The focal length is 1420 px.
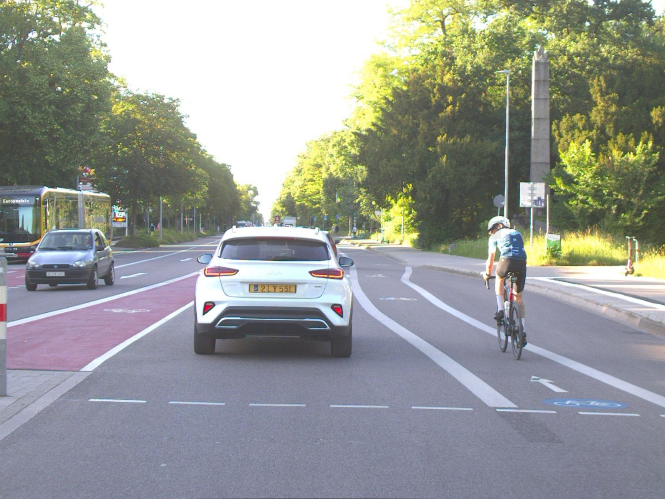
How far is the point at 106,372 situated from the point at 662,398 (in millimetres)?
5446

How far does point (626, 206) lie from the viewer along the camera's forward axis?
3115 inches

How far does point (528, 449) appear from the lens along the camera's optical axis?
10019 mm

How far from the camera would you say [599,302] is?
28.7 metres

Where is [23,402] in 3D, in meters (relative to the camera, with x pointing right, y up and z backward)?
(-2.59, -1.28, -11.91)

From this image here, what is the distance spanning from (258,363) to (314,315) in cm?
92

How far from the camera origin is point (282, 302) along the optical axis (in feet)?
49.5

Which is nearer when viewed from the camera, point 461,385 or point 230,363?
point 461,385

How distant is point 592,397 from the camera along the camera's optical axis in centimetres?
1325

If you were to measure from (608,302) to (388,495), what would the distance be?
20.4 m

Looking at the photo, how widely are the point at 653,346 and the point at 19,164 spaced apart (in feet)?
205

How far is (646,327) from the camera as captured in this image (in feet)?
77.0

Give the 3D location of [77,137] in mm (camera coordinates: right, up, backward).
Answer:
(-13861, 6044, -77236)

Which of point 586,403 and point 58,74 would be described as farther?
point 58,74

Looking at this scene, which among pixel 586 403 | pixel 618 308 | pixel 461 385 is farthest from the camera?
pixel 618 308

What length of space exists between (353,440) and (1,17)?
219ft

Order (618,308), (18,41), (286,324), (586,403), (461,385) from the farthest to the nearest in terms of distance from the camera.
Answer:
(18,41) → (618,308) → (286,324) → (461,385) → (586,403)

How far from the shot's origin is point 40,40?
252ft

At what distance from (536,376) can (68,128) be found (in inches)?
2556

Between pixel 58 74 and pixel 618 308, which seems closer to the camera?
pixel 618 308

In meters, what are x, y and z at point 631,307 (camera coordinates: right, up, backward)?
(5.41, -1.05, -25.88)

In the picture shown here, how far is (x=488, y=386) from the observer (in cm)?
1386

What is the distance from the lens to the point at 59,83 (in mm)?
75783
